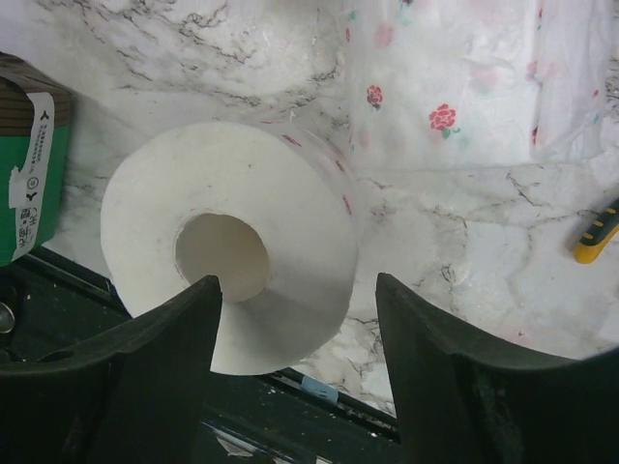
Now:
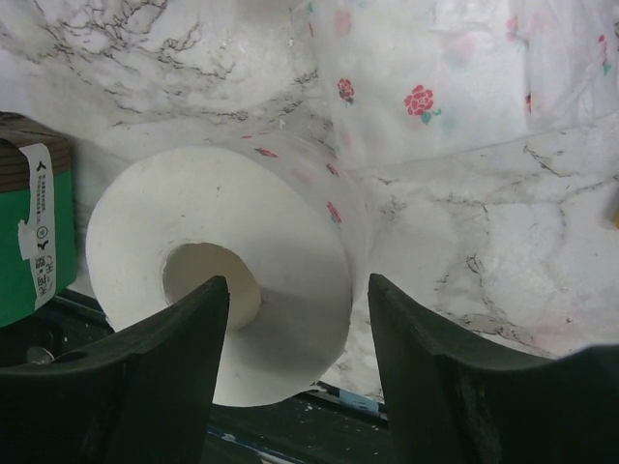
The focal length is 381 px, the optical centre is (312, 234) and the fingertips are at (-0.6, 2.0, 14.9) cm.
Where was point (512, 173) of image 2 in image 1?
[493, 196]
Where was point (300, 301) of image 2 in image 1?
[306, 283]
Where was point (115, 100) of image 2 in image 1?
[127, 62]
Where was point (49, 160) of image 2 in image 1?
[53, 112]
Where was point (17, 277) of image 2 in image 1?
[1, 225]
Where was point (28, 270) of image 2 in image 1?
[12, 219]
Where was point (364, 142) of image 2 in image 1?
[382, 146]
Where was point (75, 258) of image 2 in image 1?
[57, 215]
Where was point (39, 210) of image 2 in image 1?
[34, 160]
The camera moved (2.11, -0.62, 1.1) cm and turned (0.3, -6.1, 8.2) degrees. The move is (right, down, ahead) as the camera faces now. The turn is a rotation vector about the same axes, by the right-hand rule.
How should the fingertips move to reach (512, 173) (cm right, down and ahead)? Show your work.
Match in image 1: (493, 196)
Lens distortion: small
Corrected for the turn = (493, 196) rotated by (-0.3, 6.1, -8.2) degrees = (538, 166)
Parallax in x = 538 - 512 = 26 px
Pixels from centre = 538 - 312 = 226 px
Depth = (focal length * move right - pixels from centre * move ahead) / parallax = (381 * 2.11 - 226 * 1.1) / 26 = (803.91 - 248.6) / 26 = 555.31 / 26 = 21.4 cm
Right of the camera = (x - centre x) * depth / focal length = (512 - 312) * 21.4 / 381 = 11.2 cm
Down from the camera = (y - centre y) * depth / focal length = (173 - 234) * 21.4 / 381 = -3.4 cm
From the fingertips = (right, down, depth) - fingertips = (11.2, -3.4, 21.4) - (-0.6, 2.0, 14.9) = (11.8, -5.4, 6.5) cm
Between the fingers? no
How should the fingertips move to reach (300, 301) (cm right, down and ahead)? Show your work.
Match in image 1: (306, 283)
Lens distortion: small
Corrected for the turn = (306, 283) rotated by (-0.3, 6.1, -8.2) degrees = (354, 283)
Parallax in x = 354 - 300 = 54 px
Pixels from centre = 354 - 312 = 42 px
Depth = (focal length * move right - pixels from centre * move ahead) / parallax = (381 * 2.11 - 42 * 1.1) / 54 = (803.91 - 46.2) / 54 = 757.71 / 54 = 14.0 cm
Right of the camera = (x - centre x) * depth / focal length = (300 - 312) * 14.0 / 381 = -0.4 cm
Down from the camera = (y - centre y) * depth / focal length = (301 - 234) * 14.0 / 381 = 2.5 cm
From the fingertips = (right, down, depth) - fingertips = (-0.4, 2.5, 14.0) - (-0.6, 2.0, 14.9) = (0.2, 0.5, -0.9) cm
Between the fingers? yes
